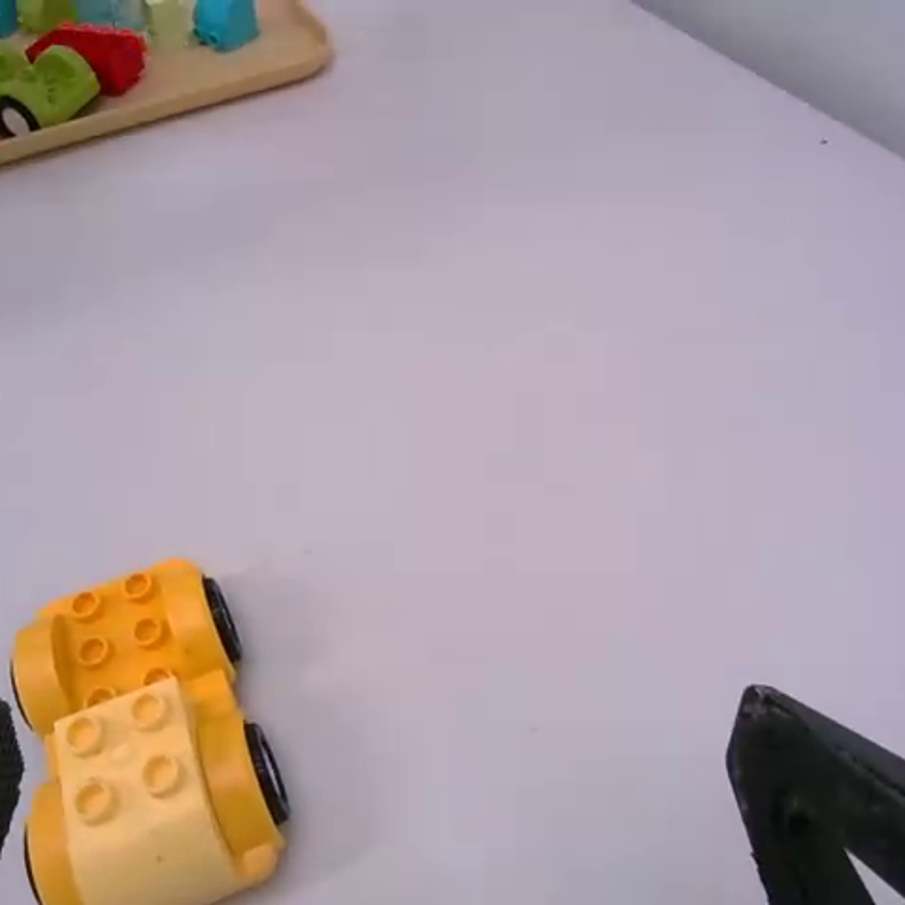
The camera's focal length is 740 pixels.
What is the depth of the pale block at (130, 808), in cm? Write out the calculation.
Physical span ~ 3.2 cm
Edge pixels: (66, 827), (203, 787)
Apparent span = sqrt((203 - 66)**2 + (827 - 787)**2) = 143 px
Distance = focal length * physical span / apparent span = 740 * 3.2 / 143 = 16.6 cm
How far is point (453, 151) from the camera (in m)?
0.394
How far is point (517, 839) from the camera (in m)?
0.193
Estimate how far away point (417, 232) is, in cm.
35.3
